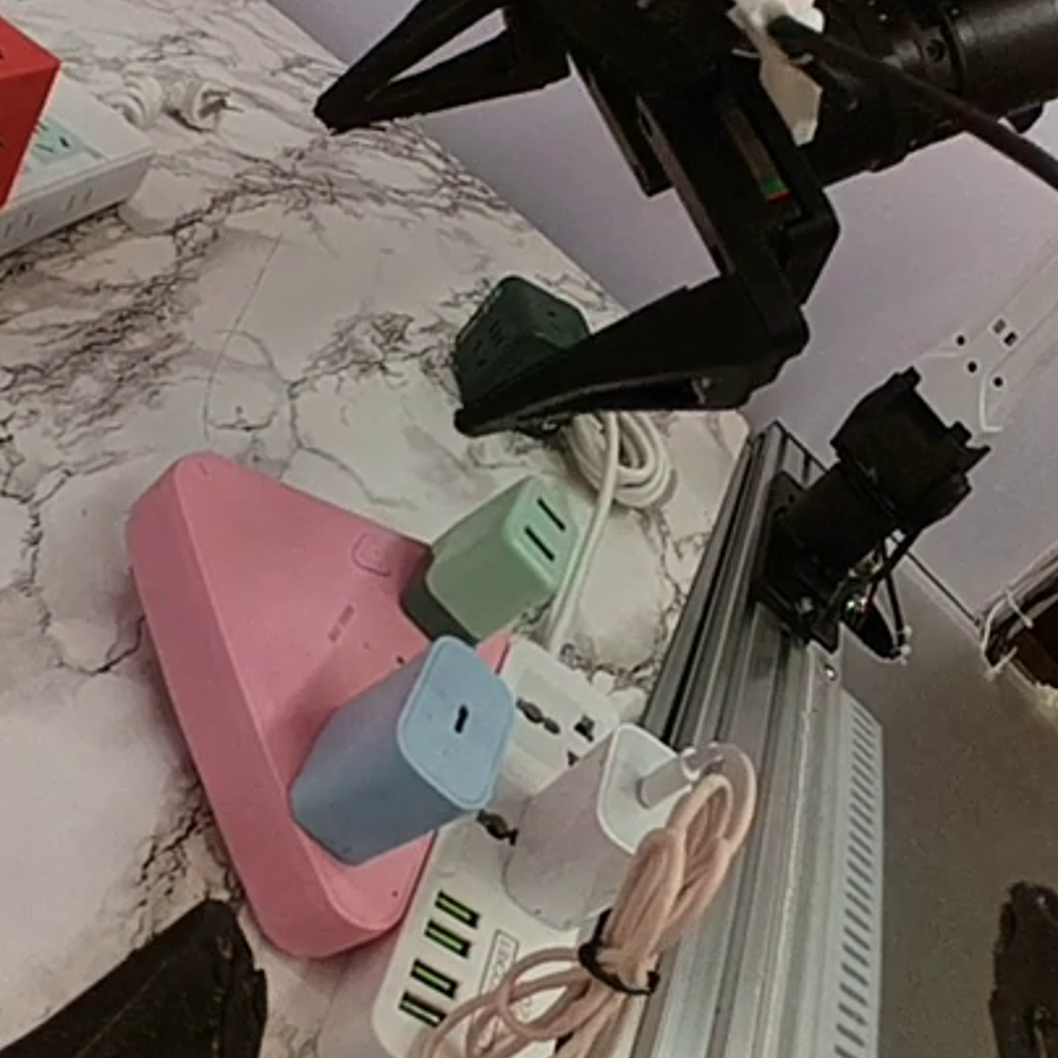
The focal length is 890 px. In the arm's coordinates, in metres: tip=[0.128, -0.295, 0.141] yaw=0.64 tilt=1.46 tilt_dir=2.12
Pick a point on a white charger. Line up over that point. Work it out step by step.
White charger: pixel (614, 826)
Going straight down, the gripper lands: below the image
Offset right in the image ≈ 0.051 m
Offset up in the image ≈ 0.080 m
Image right, in the arm's axes = (cos(yaw), sin(yaw)) = (cos(0.64), sin(0.64)) = (0.802, 0.597)
Image up, in the arm's axes = (-sin(yaw), cos(yaw)) = (-0.597, 0.802)
Move = offset right × image right + offset up × image up = 0.051 × (0.802, 0.597) + 0.080 × (-0.597, 0.802) = (-0.007, 0.095) m
Target = tip + move = (0.128, -0.295) + (-0.007, 0.095) = (0.121, -0.200) m
Distance to move = √((-0.007)² + 0.095²) = 0.095 m
Already lined up (within 0.02 m)? 0.095 ≥ 0.02, so no
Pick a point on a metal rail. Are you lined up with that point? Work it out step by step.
Metal rail: pixel (810, 847)
Going straight down, the gripper lands: below the image
Offset right in the image ≈ 0.221 m
Offset up in the image ≈ 0.181 m
Image right, in the arm's axes = (cos(yaw), sin(yaw)) = (cos(0.64), sin(0.64)) = (0.802, 0.597)
Image up, in the arm's axes = (-sin(yaw), cos(yaw)) = (-0.597, 0.802)
Move = offset right × image right + offset up × image up = 0.221 × (0.802, 0.597) + 0.181 × (-0.597, 0.802) = (0.069, 0.277) m
Target = tip + move = (0.128, -0.295) + (0.069, 0.277) = (0.197, -0.018) m
Distance to move = √(0.069² + 0.277²) = 0.285 m
Lined up (within 0.02 m)? 0.285 ≥ 0.02, so no
